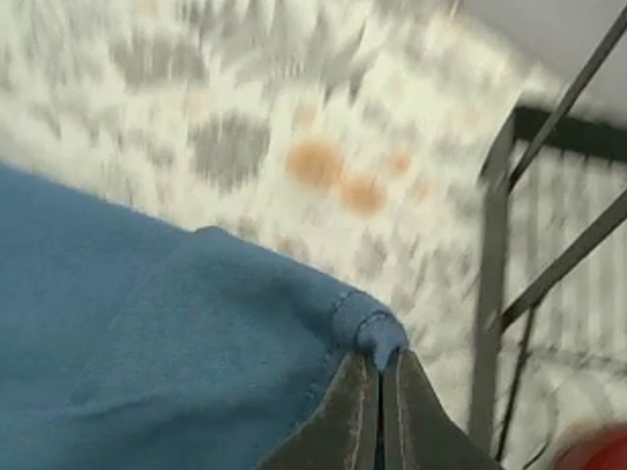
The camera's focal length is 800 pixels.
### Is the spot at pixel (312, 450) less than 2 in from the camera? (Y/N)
N

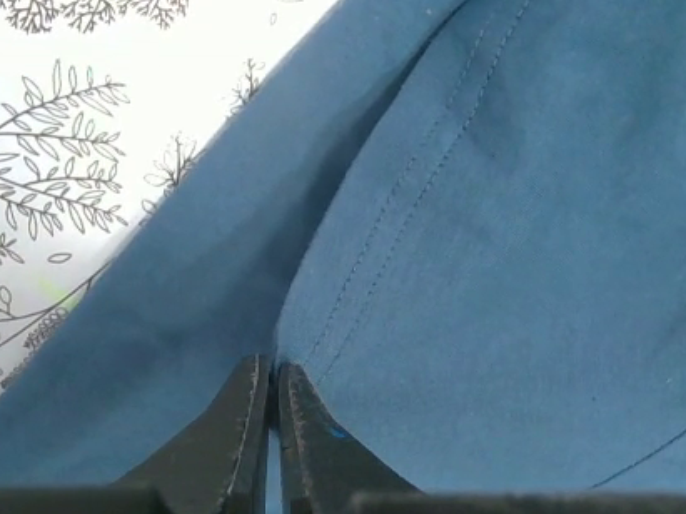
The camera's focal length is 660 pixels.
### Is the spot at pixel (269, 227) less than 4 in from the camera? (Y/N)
N

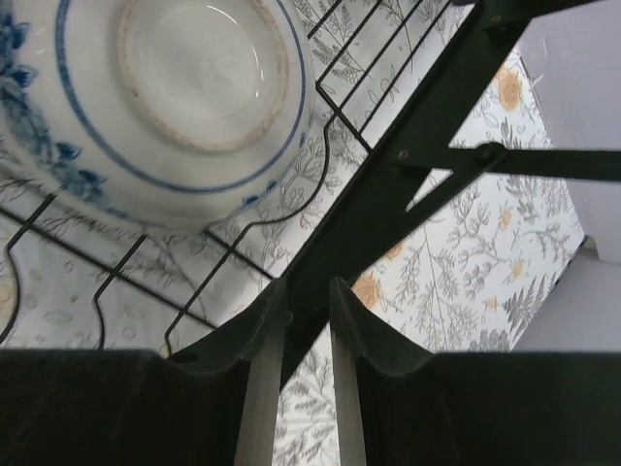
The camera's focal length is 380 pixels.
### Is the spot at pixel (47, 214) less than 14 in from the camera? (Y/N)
Y

